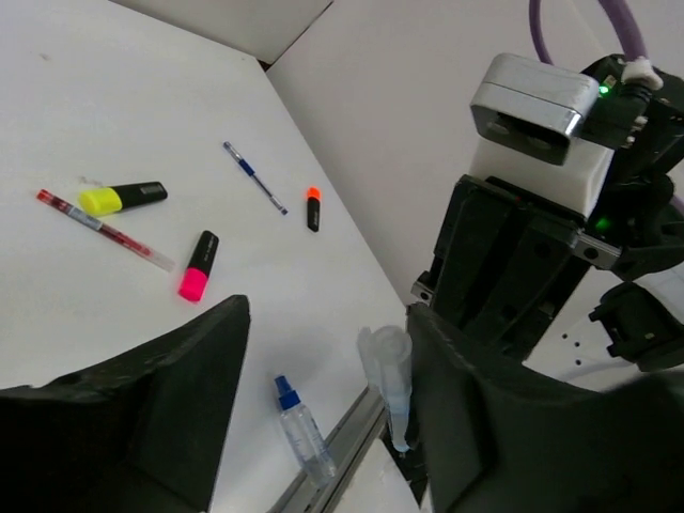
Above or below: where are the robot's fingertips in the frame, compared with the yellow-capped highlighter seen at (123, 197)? below
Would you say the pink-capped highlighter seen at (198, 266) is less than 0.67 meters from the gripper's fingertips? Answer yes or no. yes
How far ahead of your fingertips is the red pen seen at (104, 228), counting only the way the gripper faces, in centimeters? 20.6 centimeters
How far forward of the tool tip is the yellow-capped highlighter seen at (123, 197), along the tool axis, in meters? 0.249 meters
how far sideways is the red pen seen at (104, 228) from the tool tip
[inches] 9.2 inches to the left
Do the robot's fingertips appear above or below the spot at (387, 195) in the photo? below
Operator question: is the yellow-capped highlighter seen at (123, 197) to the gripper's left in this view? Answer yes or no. yes
